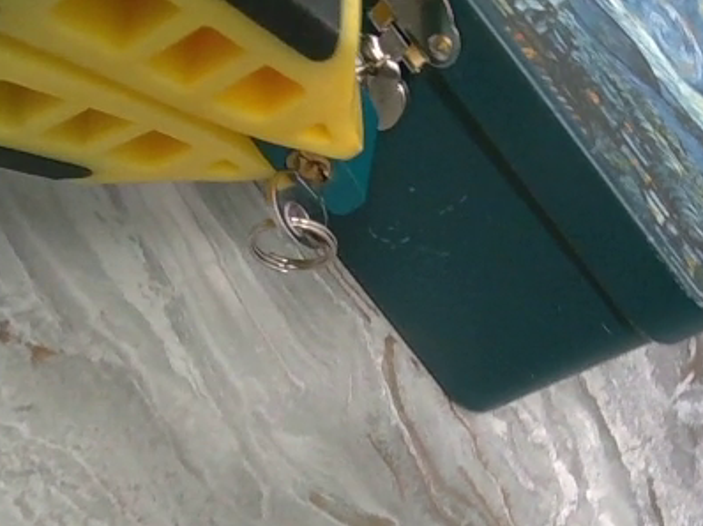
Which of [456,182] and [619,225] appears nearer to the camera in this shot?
[619,225]

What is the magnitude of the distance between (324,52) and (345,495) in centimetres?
10.8

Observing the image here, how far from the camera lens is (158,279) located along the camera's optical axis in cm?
15.9

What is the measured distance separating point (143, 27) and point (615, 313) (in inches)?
4.23

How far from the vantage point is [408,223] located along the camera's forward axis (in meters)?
0.167

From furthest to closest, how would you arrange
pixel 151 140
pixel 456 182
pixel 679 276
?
pixel 456 182, pixel 679 276, pixel 151 140

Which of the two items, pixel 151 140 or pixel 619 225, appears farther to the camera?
pixel 619 225

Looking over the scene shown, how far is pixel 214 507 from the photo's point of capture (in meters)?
0.142

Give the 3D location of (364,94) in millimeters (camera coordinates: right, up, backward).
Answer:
(3, 34, -145)

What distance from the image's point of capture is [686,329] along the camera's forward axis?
0.134 m

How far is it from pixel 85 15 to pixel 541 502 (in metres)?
0.168

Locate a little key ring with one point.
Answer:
(292,239)

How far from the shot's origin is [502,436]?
19.1 centimetres

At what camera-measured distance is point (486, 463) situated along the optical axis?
0.605 feet

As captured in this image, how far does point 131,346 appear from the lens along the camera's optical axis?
0.488 feet

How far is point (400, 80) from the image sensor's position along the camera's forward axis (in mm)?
146

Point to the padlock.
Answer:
[352,166]

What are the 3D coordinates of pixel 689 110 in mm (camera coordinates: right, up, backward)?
(80, 36, -164)

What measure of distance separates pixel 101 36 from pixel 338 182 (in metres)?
0.054
